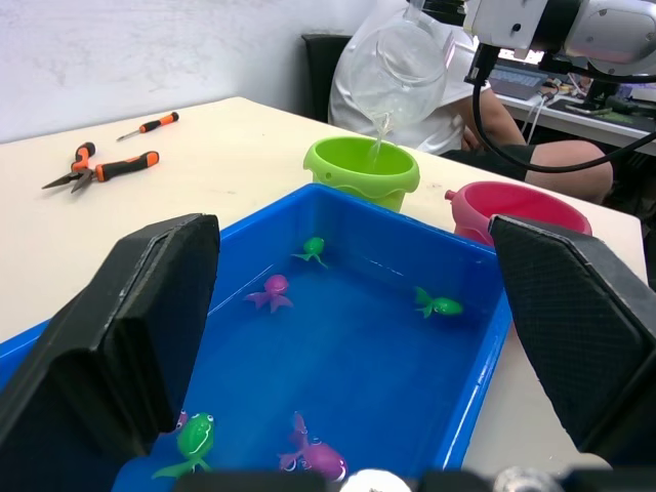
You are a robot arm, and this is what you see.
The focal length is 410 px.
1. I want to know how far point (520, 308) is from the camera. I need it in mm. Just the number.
84
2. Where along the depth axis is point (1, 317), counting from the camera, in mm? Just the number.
285
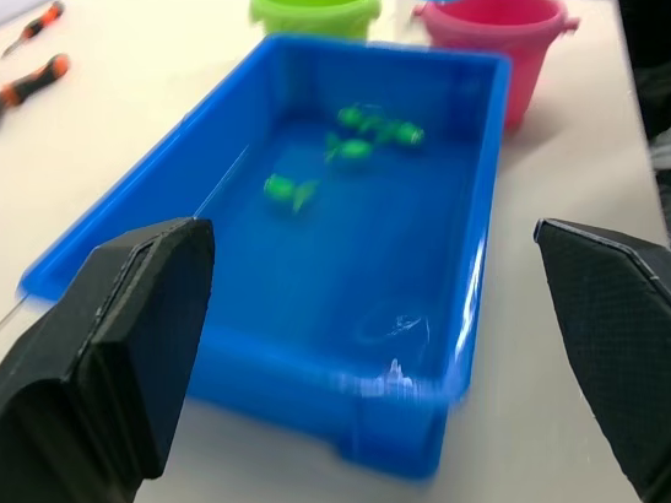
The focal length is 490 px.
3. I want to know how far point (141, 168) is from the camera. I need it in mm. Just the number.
259
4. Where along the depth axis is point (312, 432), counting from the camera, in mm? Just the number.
212
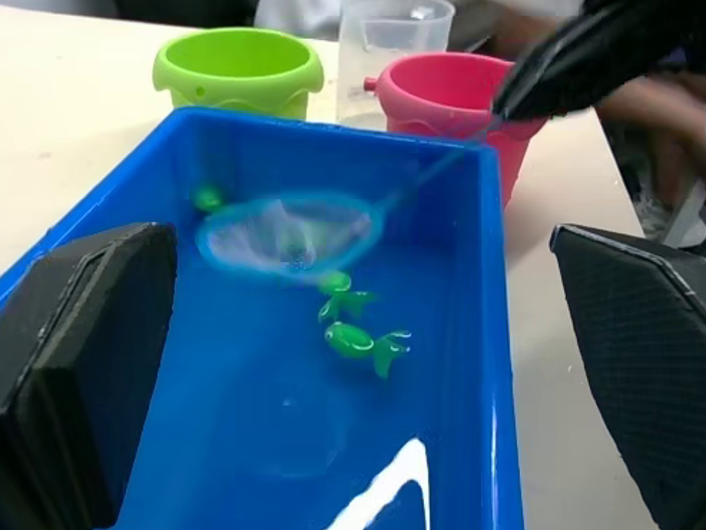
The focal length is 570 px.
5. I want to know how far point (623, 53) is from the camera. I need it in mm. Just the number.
219
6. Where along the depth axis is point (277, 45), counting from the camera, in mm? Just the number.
411
